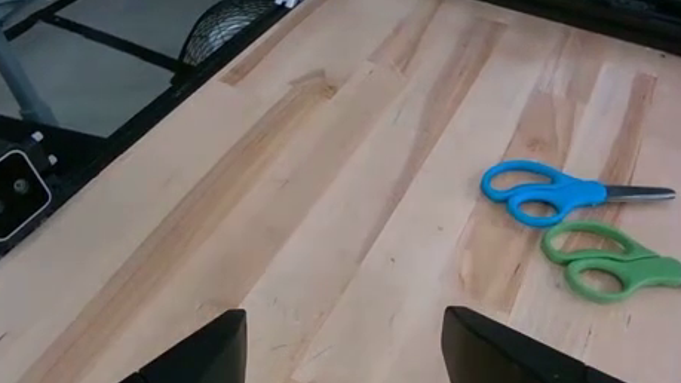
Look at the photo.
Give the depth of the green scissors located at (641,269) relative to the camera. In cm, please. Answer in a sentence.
Relative to the camera, the green scissors located at (641,269) sit at a depth of 27.7 cm.
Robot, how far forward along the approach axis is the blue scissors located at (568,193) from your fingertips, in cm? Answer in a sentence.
Along the tool axis, the blue scissors located at (568,193) sit beyond the tool tip by 20.9 cm.
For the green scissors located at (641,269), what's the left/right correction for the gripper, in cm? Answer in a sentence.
To line the gripper up with the green scissors located at (641,269), it needs to move 18.0 cm to the right.
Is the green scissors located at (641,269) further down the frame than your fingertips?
No.
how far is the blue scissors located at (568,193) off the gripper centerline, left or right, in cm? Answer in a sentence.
The arm's lateral step to align the jaws with the blue scissors located at (568,193) is 15.5 cm to the right.
